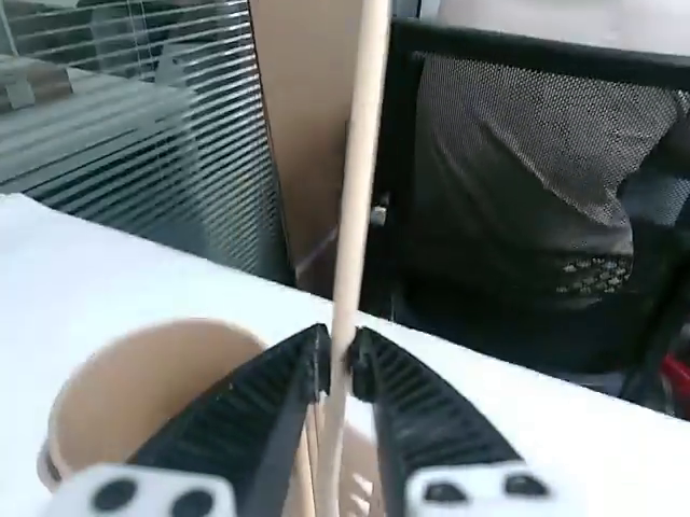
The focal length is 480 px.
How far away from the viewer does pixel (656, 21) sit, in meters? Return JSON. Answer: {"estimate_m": 0.557}
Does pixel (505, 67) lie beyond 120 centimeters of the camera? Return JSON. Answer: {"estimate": false}
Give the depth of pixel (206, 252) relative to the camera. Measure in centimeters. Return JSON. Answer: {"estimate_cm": 104.3}
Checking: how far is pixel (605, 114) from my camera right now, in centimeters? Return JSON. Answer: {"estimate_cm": 54.1}
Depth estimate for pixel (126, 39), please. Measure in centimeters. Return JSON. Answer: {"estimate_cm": 81.2}
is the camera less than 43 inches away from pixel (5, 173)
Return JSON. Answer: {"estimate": true}
